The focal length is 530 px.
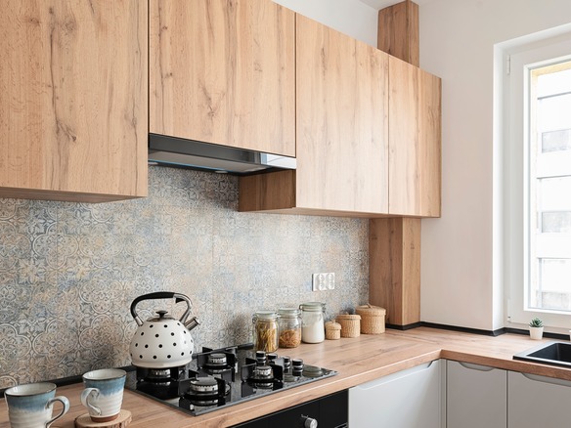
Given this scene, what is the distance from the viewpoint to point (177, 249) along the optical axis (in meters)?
2.13

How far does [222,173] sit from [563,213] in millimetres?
1729

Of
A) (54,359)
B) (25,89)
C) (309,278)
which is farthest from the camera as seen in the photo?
(309,278)

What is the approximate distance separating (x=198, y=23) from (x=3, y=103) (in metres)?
0.71

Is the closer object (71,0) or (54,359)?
(71,0)

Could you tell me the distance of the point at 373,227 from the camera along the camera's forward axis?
306 centimetres

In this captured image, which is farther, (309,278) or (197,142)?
(309,278)

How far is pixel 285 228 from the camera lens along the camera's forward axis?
102 inches

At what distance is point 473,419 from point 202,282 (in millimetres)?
1311

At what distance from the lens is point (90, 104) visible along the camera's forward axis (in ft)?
4.97

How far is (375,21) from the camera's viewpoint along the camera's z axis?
10.4ft

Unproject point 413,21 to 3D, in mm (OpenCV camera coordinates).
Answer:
(738, -1116, 3060)

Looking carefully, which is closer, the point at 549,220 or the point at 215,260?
the point at 215,260

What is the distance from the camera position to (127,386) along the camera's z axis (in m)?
1.78

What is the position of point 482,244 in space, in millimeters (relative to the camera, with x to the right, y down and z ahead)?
(1046, 164, 2798)

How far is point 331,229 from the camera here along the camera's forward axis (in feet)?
9.28

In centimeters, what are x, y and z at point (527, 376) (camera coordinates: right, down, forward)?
(99, 66, 214)

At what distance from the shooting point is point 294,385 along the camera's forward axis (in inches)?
69.8

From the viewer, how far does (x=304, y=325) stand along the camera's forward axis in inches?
98.1

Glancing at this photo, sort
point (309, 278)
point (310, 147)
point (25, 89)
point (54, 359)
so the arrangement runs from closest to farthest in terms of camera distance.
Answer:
point (25, 89)
point (54, 359)
point (310, 147)
point (309, 278)

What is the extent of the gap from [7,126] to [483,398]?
2054 mm

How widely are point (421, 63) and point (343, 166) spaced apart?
46.0 inches

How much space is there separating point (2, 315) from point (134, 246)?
49cm
